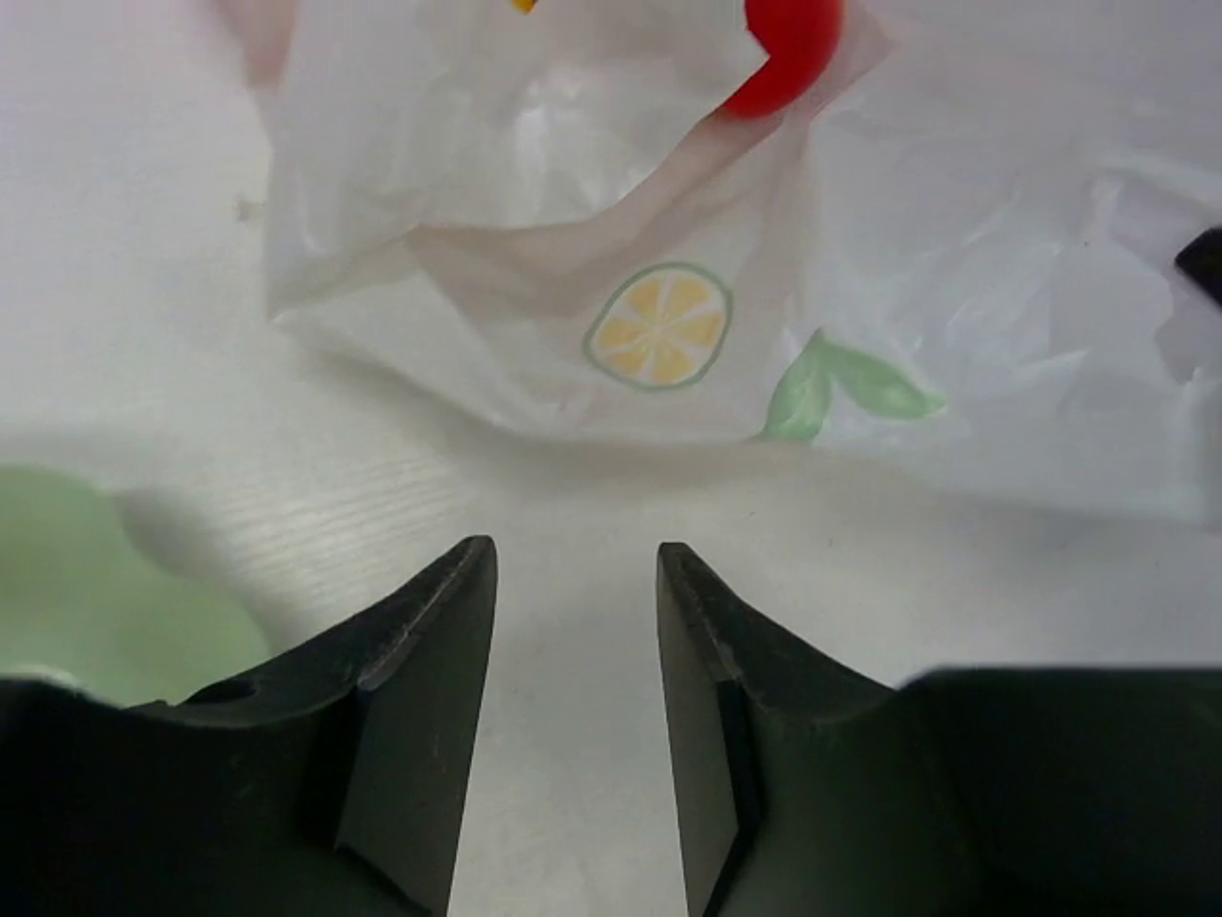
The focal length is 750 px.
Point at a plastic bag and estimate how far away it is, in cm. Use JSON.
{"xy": [537, 243], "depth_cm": 33.9}
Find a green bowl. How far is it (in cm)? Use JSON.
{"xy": [96, 619], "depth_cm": 27.3}
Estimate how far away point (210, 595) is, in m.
0.29
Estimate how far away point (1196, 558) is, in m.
0.42
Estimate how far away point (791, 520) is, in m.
0.36
